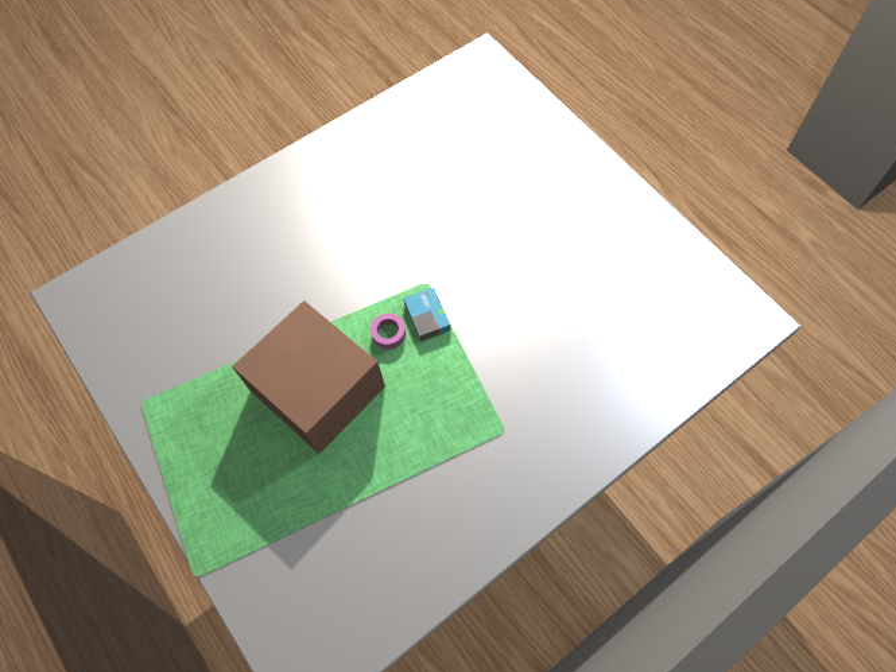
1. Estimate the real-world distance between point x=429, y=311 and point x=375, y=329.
~8.3 cm
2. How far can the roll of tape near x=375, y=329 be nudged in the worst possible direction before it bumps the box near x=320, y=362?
~3.9 cm
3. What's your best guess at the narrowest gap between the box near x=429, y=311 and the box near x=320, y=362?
~8.5 cm
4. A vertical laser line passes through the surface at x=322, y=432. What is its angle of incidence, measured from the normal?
~90°
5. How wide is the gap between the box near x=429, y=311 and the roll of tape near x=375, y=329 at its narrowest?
~1.3 cm
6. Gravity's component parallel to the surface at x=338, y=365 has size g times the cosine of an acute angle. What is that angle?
~90°
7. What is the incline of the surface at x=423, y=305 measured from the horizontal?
~0°
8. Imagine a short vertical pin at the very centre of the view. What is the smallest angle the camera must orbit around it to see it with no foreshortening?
~65°
